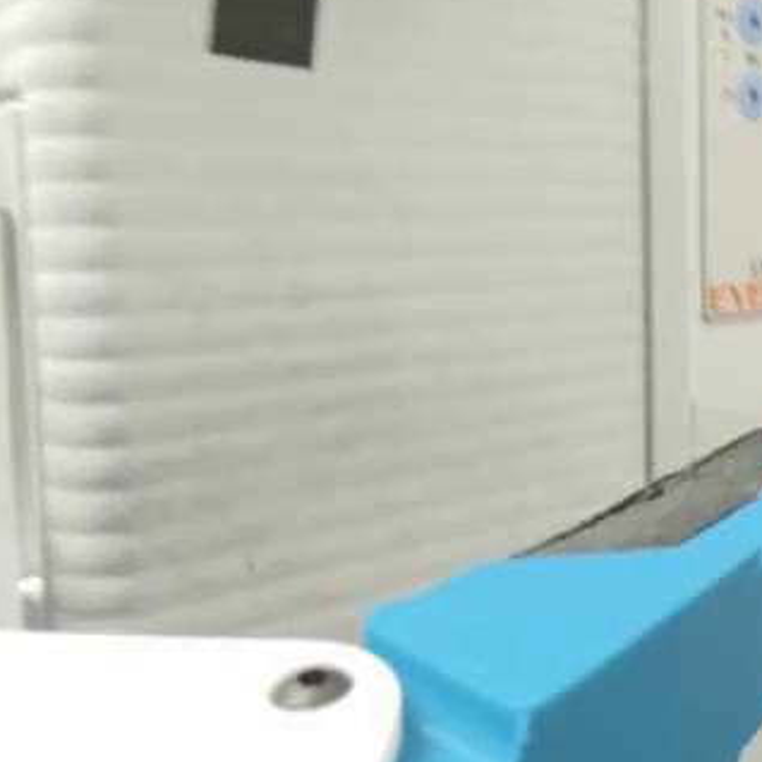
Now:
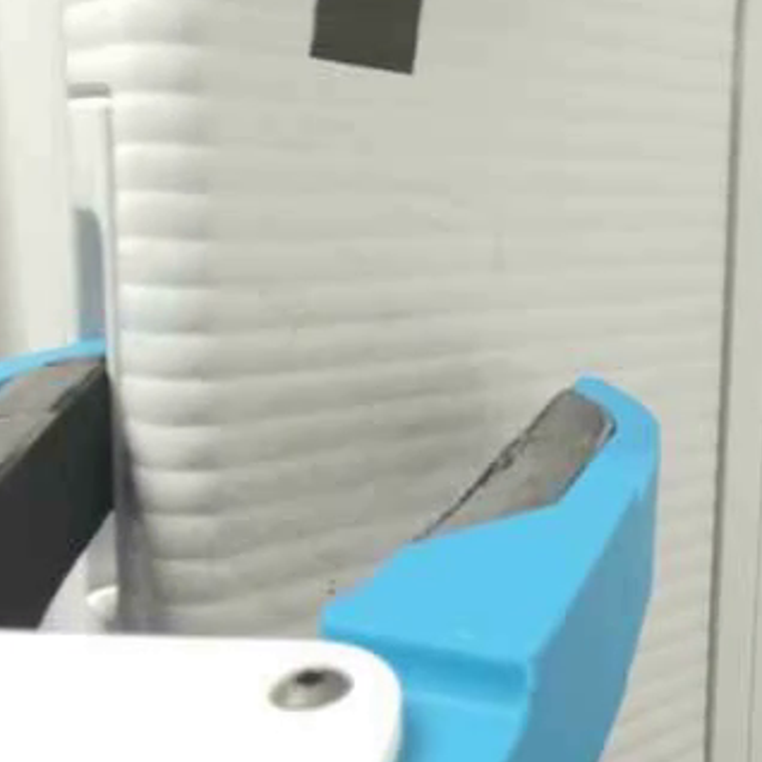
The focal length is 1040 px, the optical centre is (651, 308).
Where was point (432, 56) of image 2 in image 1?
[332, 54]
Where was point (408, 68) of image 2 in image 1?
[307, 63]
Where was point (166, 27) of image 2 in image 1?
[68, 28]
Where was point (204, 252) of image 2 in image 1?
[109, 239]
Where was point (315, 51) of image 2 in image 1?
[214, 48]
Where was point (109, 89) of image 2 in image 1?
[18, 92]
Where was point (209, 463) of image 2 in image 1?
[118, 441]
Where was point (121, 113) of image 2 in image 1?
[28, 112]
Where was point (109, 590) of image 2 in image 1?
[33, 575]
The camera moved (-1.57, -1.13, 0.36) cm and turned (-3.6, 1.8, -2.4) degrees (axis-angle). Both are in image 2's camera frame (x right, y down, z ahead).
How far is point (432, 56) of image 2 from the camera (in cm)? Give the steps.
Match in image 1: (332, 54)
Lens distortion: small
With the camera's turn undone = (332, 54) rotated by (3.6, -1.8, 2.4) degrees = (302, -34)
Shift in x = 302 - 432 = -130 px
Pixels from centre = 302 - 651 = -349 px
Depth = (focal length · move right - pixels from centre · move ahead) / shift = (1040 · (-1.57) - (-349) · 0.36) / (-130) = (-1632.8 - (-125.64)) / (-130) = -1507.16 / (-130) = 11.6 cm
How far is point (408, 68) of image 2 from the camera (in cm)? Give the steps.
Match in image 1: (307, 63)
Lens distortion: small
With the camera's turn undone = (307, 63) rotated by (3.6, -1.8, 2.4) degrees = (276, -26)
Shift in x = 276 - 408 = -132 px
Pixels from centre = 276 - 651 = -375 px
Depth = (focal length · move right - pixels from centre · move ahead) / shift = (1040 · (-1.57) - (-375) · 0.36) / (-132) = (-1632.8 - (-135)) / (-132) = -1497.8 / (-132) = 11.3 cm
